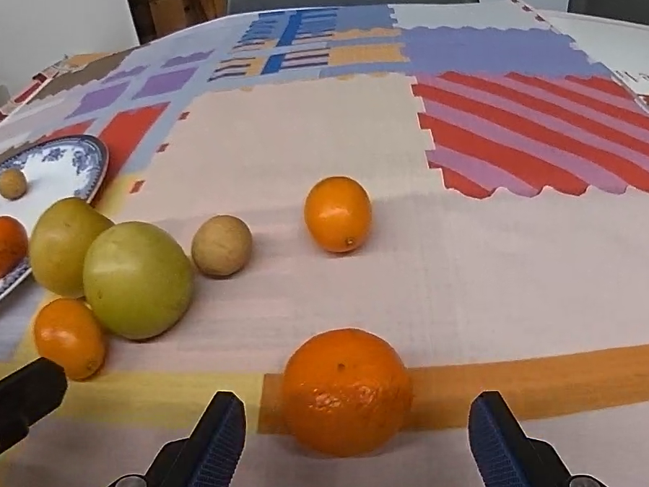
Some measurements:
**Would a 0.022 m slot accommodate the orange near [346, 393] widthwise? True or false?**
False

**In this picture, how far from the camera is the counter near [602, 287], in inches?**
About 7 in from the camera.

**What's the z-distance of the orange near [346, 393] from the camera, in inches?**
The camera is 5 in from the orange near [346, 393].

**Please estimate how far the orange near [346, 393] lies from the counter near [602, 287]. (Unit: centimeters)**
About 13 cm, straight-line.

